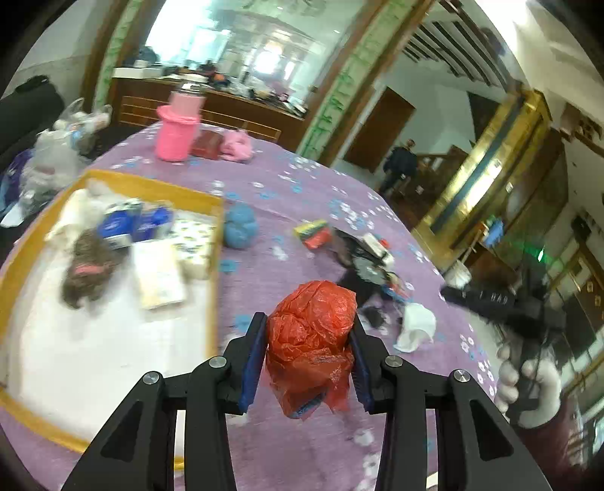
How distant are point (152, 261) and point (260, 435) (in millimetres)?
186

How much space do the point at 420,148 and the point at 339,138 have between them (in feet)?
12.481

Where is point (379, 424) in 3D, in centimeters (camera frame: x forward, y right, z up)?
(20.6, 8.3, -18.3)

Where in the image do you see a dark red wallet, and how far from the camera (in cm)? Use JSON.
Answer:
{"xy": [206, 144], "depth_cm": 48.7}

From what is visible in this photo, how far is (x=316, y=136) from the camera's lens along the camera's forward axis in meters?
1.391

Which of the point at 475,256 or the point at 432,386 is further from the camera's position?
the point at 475,256

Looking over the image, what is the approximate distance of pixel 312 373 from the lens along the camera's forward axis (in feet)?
0.299

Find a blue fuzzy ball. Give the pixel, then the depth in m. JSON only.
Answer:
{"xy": [240, 227], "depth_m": 0.304}

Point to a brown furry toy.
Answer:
(89, 268)

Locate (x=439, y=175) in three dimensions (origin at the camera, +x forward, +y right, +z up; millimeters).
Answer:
(3156, 2137, 1355)

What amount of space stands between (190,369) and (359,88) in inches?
63.02

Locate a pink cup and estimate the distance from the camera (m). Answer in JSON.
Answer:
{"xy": [177, 130], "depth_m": 0.360}

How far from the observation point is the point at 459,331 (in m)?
0.436

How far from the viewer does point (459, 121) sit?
3.450 m

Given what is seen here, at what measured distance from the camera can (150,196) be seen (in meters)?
0.275

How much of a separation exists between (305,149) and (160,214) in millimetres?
1396

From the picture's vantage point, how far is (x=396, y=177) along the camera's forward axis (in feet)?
10.858

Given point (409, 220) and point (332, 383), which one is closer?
point (332, 383)

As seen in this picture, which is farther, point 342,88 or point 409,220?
point 409,220

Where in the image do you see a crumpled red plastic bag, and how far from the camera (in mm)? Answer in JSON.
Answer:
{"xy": [312, 336], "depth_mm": 101}

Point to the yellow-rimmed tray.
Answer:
(217, 264)

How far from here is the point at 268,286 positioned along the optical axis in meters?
0.291

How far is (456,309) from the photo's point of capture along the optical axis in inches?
19.84
